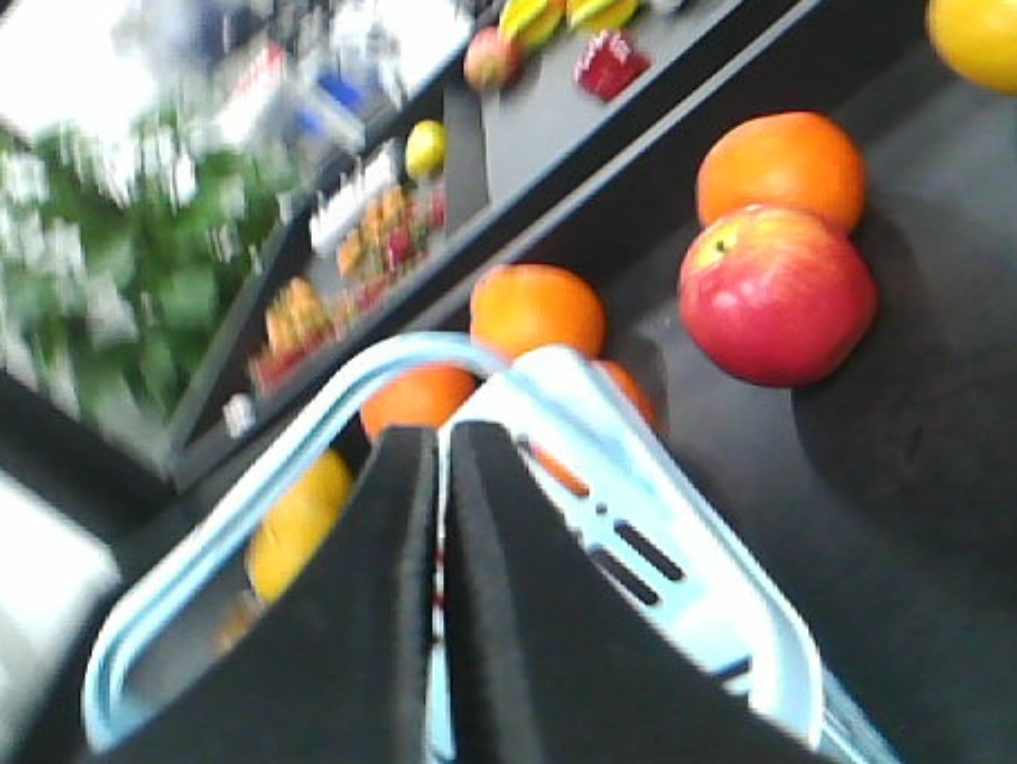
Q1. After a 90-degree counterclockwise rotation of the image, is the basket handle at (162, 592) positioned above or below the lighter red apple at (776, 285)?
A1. below

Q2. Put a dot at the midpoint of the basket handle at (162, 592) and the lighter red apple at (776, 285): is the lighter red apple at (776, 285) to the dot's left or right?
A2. right

